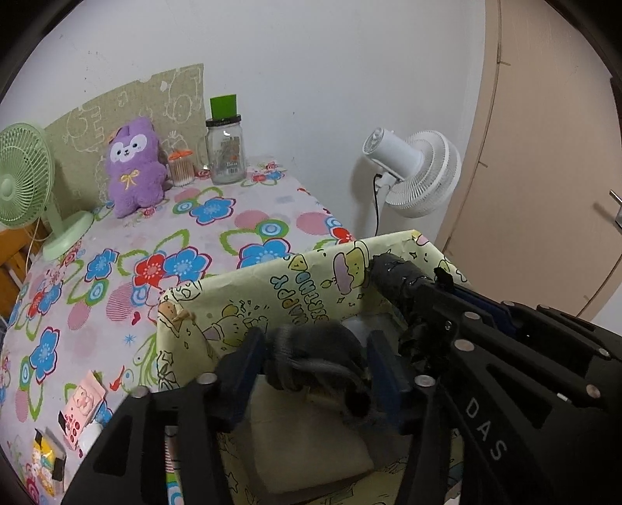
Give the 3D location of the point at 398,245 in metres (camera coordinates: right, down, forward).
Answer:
(0.066, -0.020, 0.179)

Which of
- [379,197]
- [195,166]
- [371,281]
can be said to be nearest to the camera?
[371,281]

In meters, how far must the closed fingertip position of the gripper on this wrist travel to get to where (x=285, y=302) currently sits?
0.039

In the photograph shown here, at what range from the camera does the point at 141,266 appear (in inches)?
10.76

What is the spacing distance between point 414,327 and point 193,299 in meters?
0.129

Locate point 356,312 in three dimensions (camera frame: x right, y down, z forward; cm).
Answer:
(3.7, 3.5, 20.4)

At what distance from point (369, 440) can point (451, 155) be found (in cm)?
64.4

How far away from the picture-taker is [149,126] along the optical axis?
35.9 centimetres

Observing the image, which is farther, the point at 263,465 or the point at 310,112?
the point at 310,112

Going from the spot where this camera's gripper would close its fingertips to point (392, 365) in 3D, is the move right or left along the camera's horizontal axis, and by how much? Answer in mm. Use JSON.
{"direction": "right", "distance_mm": 29}

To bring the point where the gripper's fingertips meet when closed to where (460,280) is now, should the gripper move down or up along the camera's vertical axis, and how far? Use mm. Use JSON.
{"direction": "up", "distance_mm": 28}

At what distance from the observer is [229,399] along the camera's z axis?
67 mm

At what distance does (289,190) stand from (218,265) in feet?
0.713

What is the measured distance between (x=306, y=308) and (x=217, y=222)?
0.813ft

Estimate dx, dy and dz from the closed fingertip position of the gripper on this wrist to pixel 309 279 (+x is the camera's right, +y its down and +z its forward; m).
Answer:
(-0.002, -0.029, 0.030)

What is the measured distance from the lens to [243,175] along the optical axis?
45.7 centimetres

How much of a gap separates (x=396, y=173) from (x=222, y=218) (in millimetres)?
487

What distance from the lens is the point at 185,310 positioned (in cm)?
12.9

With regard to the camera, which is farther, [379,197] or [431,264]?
[379,197]

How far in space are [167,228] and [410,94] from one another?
0.818 meters

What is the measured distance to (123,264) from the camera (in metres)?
0.275

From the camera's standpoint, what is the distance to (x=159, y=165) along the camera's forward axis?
38.5 centimetres

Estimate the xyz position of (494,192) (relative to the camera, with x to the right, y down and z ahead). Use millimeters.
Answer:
(773, -340, 767)

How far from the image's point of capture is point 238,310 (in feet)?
0.496

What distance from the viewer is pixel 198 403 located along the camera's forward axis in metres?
0.060

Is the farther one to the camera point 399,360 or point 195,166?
point 195,166

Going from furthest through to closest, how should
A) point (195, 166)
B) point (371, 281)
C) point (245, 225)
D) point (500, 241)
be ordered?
point (500, 241), point (195, 166), point (245, 225), point (371, 281)
